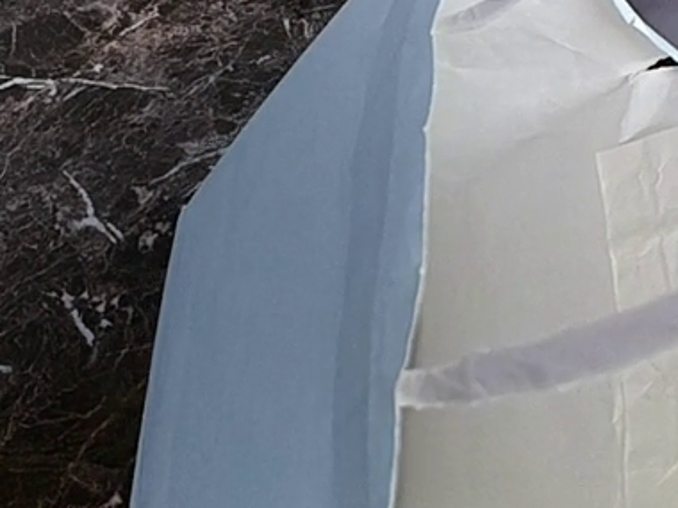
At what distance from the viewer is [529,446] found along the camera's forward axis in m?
0.212

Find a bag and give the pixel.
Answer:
[552, 271]

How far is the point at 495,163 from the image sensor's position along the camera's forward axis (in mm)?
242

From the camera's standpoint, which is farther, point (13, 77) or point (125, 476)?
point (13, 77)

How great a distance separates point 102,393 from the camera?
34.4 cm

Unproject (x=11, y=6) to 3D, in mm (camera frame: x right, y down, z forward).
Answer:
(-287, -216, 453)

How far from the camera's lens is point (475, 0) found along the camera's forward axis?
0.579ft

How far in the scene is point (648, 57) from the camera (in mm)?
201

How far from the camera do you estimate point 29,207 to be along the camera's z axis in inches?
15.03

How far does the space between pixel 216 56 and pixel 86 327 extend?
24.7 cm

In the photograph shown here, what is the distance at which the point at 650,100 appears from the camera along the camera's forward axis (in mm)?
207

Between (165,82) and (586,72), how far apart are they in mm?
343

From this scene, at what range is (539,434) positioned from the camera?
0.210 m

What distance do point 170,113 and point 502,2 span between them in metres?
0.321

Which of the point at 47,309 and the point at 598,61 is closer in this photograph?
the point at 598,61

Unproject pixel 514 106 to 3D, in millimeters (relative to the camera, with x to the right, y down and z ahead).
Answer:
(67, -57, 223)

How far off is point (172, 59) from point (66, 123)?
103 millimetres

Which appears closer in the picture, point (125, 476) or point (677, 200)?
point (677, 200)
